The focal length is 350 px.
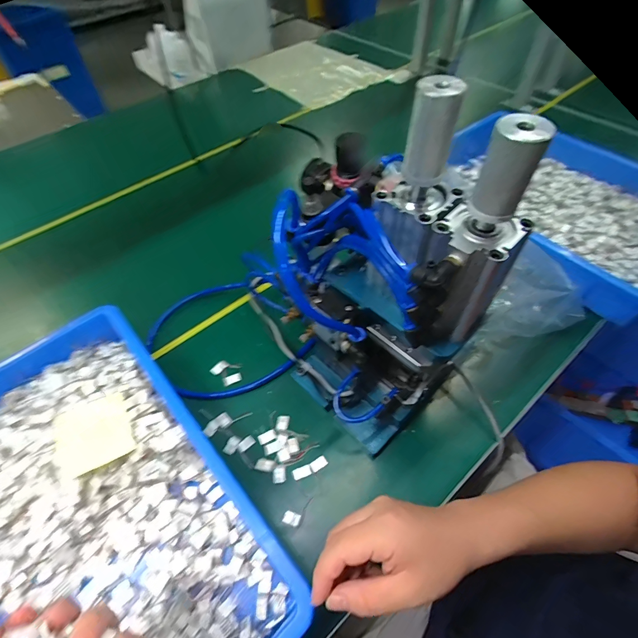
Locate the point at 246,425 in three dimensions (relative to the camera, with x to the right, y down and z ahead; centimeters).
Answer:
(-9.2, 13.6, 44.6)

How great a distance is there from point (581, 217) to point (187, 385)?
0.69m

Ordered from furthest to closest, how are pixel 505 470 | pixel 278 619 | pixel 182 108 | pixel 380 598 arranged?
pixel 182 108
pixel 505 470
pixel 278 619
pixel 380 598

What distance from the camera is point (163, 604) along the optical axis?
339 mm

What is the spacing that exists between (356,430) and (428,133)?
31.8 cm

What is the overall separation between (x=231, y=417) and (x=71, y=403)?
0.19 metres

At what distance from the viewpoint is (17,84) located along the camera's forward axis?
3.565 feet

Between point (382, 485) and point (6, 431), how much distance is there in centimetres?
45.9

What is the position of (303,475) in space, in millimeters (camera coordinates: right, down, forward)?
(-19, 182, 407)

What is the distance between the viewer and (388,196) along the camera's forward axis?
26.6 cm

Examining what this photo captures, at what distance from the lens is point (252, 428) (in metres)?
0.44

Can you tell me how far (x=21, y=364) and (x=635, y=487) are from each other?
0.71 m

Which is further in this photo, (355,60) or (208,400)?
(355,60)

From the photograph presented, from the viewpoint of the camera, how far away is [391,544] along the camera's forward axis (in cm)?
26.2

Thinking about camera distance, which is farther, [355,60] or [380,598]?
[355,60]

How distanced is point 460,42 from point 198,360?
3.991ft

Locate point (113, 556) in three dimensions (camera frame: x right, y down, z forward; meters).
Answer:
(-0.215, 0.248, 0.366)

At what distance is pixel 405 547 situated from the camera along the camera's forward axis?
0.26m

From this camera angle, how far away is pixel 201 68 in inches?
44.82

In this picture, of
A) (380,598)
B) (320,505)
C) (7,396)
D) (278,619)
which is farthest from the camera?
(7,396)

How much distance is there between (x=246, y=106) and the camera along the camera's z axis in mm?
1139

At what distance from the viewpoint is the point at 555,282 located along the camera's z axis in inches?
18.53

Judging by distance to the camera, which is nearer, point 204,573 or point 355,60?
point 204,573
